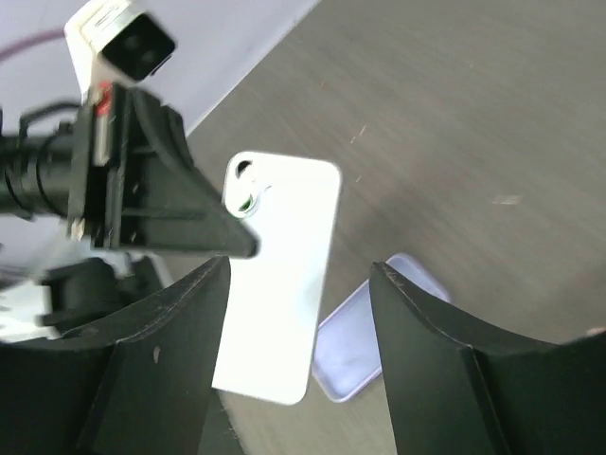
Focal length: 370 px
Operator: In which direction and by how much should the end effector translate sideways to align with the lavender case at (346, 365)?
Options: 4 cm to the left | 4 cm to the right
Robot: 4 cm to the right
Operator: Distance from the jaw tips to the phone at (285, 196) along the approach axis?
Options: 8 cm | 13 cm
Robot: 8 cm
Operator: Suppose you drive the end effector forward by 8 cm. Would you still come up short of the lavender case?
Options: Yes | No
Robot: No
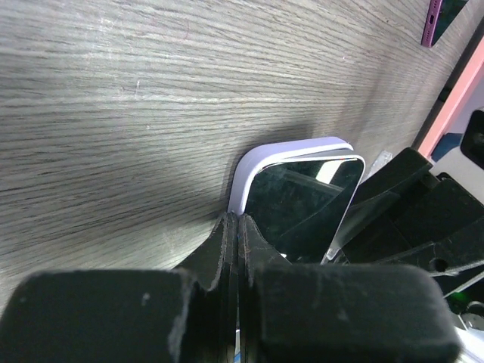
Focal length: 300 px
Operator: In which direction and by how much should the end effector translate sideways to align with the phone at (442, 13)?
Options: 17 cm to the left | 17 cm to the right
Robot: 17 cm to the right
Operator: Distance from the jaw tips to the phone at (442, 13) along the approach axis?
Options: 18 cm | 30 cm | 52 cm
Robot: 18 cm
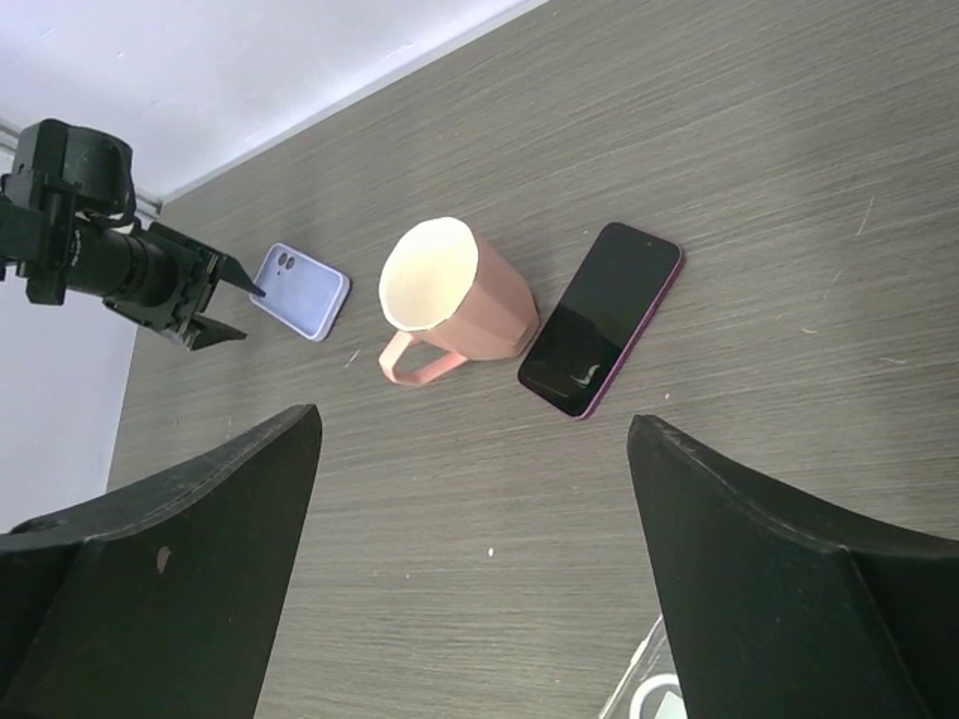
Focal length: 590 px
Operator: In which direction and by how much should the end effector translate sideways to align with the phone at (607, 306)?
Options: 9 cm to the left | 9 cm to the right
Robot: 9 cm to the right
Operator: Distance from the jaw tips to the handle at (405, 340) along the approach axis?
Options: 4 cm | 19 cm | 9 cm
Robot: 19 cm
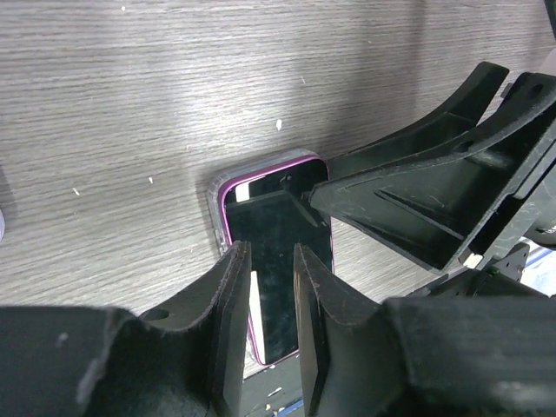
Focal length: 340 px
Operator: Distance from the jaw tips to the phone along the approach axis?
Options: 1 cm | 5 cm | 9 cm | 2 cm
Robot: 5 cm
